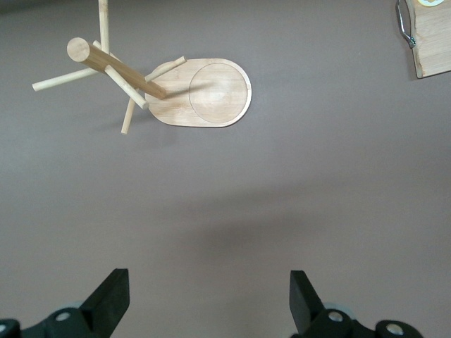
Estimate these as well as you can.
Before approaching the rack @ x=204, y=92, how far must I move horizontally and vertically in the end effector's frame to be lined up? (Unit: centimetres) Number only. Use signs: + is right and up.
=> (-3.6, 18.7)
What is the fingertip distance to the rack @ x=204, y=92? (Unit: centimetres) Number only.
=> 44.4
